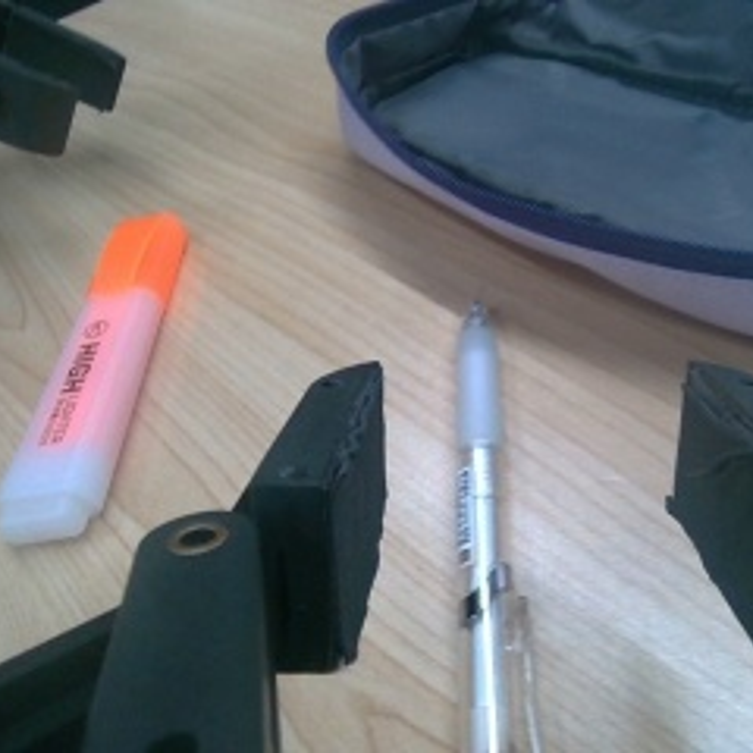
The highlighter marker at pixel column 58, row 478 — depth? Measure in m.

0.168 m.

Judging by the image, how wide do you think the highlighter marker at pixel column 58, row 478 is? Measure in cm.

2.5 cm.

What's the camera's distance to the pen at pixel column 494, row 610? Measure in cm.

13.8 cm.

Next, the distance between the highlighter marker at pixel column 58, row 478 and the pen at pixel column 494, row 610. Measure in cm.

11.4 cm.

